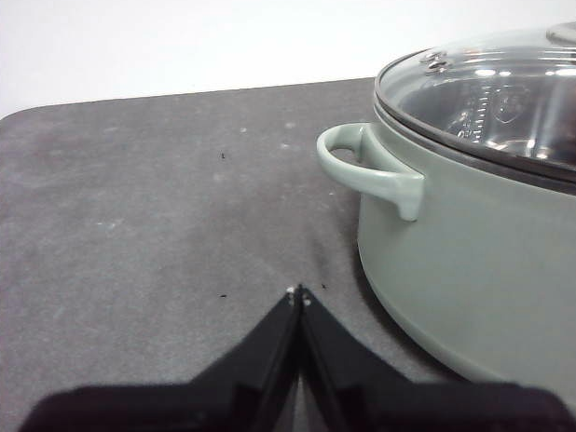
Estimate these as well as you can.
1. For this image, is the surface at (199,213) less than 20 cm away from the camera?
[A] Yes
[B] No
[B]
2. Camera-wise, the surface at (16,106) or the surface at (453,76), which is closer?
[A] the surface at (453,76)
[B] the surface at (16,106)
[A]
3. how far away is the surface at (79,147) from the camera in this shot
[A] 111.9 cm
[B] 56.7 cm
[B]
